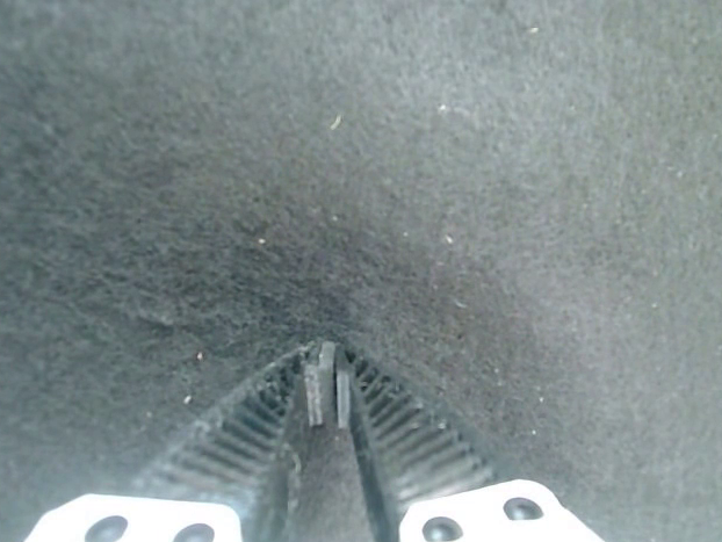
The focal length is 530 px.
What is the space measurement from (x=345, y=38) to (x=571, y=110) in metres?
0.057

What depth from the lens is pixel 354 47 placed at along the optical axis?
118 millimetres

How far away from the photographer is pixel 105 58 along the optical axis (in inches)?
4.43

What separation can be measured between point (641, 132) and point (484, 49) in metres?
0.046

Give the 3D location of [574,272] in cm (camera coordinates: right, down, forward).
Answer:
(5.6, 0.0, 13.9)

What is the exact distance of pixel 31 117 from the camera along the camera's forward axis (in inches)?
4.47

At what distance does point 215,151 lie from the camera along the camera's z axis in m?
0.120

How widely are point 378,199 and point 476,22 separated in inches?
1.80

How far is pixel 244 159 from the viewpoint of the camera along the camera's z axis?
0.397 feet

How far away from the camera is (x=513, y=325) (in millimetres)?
141

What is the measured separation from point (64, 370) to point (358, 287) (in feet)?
0.243

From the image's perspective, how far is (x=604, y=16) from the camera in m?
0.124

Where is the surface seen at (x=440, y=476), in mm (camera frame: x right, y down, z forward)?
(15, 38, 100)

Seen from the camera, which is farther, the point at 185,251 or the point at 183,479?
the point at 185,251

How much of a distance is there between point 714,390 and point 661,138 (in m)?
0.076

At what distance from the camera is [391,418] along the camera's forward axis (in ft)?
0.373

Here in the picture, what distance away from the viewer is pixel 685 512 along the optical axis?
0.163 metres

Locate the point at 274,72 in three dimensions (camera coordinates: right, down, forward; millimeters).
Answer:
(-19, -44, 117)

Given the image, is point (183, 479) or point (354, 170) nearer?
point (183, 479)

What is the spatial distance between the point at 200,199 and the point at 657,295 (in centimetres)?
12.2

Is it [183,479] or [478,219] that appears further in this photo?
[478,219]
